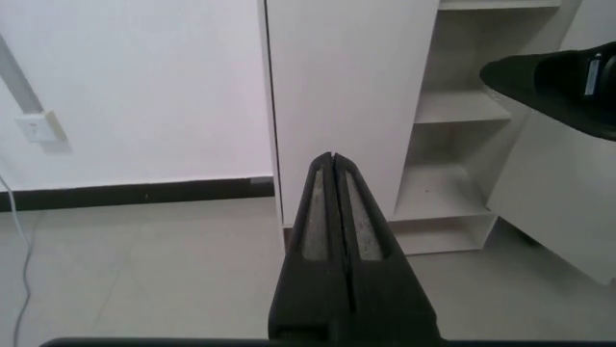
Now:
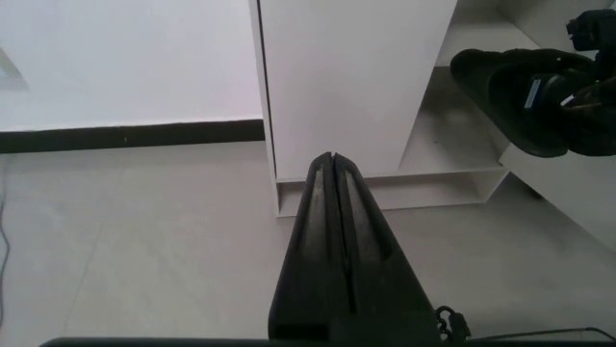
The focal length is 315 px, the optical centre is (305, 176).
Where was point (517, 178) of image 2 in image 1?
[507, 223]
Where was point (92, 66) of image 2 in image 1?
[127, 132]
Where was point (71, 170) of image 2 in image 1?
[94, 224]
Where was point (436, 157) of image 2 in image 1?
[429, 204]
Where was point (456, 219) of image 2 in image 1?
[455, 265]
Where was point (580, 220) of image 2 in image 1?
[566, 256]
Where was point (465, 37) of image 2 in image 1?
[439, 102]
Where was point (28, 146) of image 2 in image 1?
[59, 202]
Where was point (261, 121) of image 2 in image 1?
[270, 178]
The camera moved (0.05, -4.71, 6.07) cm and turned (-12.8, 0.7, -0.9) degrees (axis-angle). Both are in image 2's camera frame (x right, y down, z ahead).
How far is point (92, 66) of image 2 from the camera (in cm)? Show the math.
Same point in image 1: (127, 132)
Lens distortion: small
Corrected for the turn = (127, 132) rotated by (12.8, -0.7, 0.9) degrees = (112, 53)
Shift in x = 112 - 92 = 20 px
Pixels from centre = 112 - 305 = -193 px
Depth = (focal length · move right - pixels from centre · move ahead) / shift = (315 · 0.05 - (-193) · 6.07) / 20 = (15.75 - (-1171.51)) / 20 = 1187.26 / 20 = 59.4 cm
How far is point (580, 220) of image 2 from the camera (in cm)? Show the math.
Same point in image 1: (566, 256)
Lens distortion: too large to triangulate
Depth ≈ 49.4 cm
